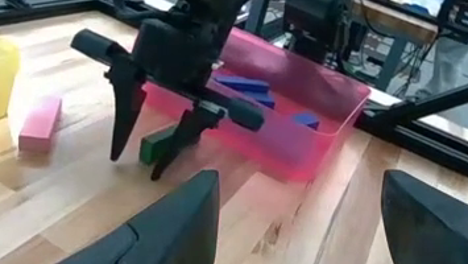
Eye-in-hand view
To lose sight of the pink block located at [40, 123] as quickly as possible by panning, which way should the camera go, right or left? right
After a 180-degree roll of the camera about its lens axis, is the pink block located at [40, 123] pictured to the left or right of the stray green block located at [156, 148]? right
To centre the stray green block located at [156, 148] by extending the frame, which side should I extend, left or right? left
